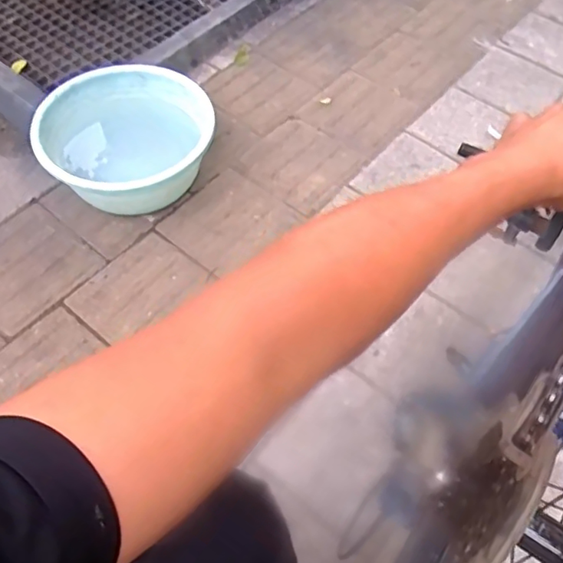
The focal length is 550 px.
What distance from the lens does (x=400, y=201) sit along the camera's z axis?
0.34 metres

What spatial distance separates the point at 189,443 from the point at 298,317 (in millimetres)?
85

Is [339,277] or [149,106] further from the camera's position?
[149,106]

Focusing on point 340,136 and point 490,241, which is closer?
point 490,241

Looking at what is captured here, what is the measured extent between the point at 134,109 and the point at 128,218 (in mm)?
278

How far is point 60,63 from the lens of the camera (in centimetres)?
148.9

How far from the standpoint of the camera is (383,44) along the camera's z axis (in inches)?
61.75

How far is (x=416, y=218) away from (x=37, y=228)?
3.354ft

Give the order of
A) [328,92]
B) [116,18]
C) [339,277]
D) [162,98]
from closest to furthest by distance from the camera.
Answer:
[339,277] → [162,98] → [328,92] → [116,18]

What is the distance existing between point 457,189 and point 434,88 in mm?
1261

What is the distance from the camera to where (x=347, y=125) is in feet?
4.56

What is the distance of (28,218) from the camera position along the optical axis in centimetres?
118.3

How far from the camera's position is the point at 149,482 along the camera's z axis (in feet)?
0.77

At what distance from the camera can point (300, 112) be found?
1.42m

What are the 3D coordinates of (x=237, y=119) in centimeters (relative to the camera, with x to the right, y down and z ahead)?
(-10.8, -39.9, 136.2)

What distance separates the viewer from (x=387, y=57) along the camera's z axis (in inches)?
60.95

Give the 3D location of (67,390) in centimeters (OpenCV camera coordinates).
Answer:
(-9.5, 4.9, 24.7)

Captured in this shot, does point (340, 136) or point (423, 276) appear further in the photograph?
point (340, 136)

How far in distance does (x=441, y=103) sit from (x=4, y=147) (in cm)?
108.5

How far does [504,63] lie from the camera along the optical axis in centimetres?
156.1

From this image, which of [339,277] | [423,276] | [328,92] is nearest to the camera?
[339,277]

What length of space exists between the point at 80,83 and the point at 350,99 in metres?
0.66

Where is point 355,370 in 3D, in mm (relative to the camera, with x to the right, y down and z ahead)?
(138, 167, 1035)
